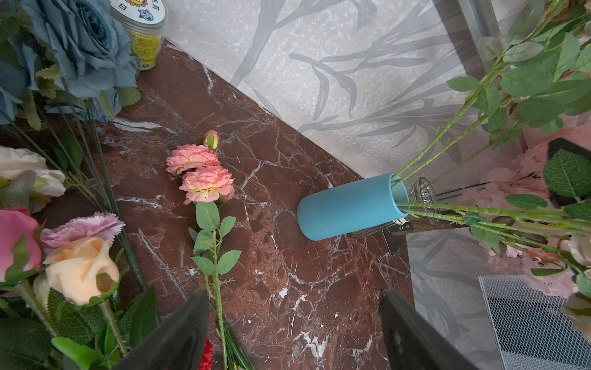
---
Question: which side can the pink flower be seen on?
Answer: left

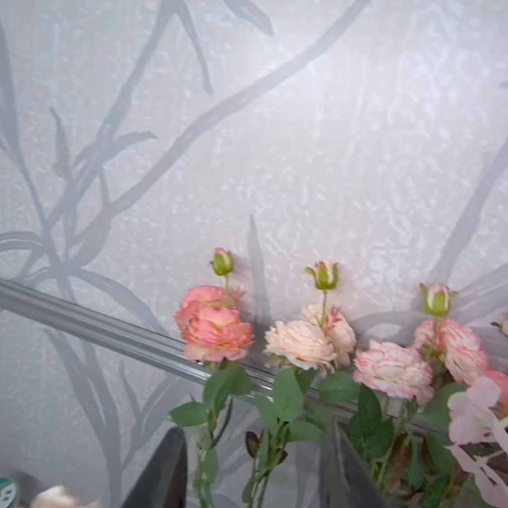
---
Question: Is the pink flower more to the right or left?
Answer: right

